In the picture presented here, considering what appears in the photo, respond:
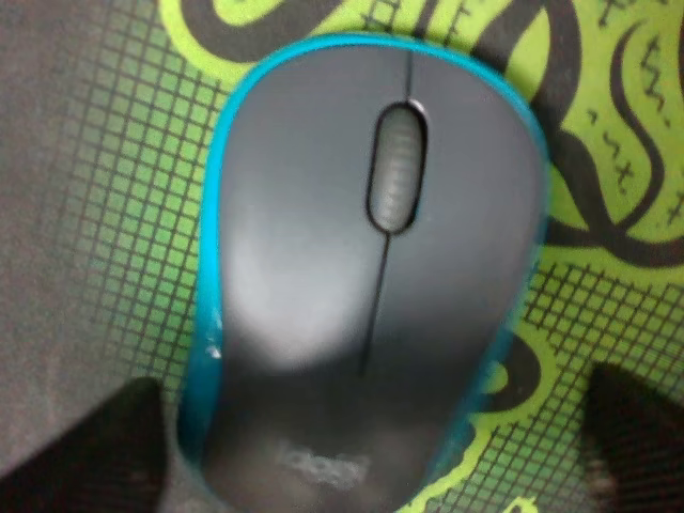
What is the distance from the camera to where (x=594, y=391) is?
0.116 meters

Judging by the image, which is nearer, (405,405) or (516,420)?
(405,405)

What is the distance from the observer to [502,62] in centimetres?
10.7

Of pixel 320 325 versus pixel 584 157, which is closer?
pixel 320 325

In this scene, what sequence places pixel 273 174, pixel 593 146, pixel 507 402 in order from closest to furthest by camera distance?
1. pixel 273 174
2. pixel 593 146
3. pixel 507 402

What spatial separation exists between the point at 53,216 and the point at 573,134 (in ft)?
0.308

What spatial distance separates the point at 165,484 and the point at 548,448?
0.079 metres

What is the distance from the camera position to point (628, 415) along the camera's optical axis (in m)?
0.104

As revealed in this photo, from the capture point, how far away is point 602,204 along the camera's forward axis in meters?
0.118

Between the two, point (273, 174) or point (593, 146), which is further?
point (593, 146)

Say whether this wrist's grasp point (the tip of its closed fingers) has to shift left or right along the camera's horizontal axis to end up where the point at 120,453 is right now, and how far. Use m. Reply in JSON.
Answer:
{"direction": "left", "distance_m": 0.038}

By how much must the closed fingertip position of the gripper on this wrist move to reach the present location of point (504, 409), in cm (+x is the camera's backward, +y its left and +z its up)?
(-1.2, -2.9, -0.1)

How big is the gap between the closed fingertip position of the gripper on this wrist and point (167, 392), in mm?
41

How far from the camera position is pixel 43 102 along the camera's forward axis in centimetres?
11.2

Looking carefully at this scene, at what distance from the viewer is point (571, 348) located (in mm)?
130

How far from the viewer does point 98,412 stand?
0.345 ft

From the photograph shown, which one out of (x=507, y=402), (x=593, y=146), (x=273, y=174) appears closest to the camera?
(x=273, y=174)

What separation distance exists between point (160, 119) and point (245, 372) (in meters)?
0.048

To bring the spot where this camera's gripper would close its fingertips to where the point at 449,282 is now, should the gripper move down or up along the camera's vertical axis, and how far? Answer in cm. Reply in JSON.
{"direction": "up", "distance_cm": 2.7}

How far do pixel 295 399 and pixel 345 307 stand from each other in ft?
0.051

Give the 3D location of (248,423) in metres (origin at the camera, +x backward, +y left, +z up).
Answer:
(-0.096, 0.014, -0.024)

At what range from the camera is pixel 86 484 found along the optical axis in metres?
0.089

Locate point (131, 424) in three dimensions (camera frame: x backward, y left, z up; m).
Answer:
(-0.104, 0.034, -0.026)

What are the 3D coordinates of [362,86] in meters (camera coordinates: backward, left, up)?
(-0.087, -0.002, 0.023)

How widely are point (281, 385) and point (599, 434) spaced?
5.9 cm

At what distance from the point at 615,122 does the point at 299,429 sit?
74 millimetres

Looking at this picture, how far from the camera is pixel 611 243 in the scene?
4.76 inches
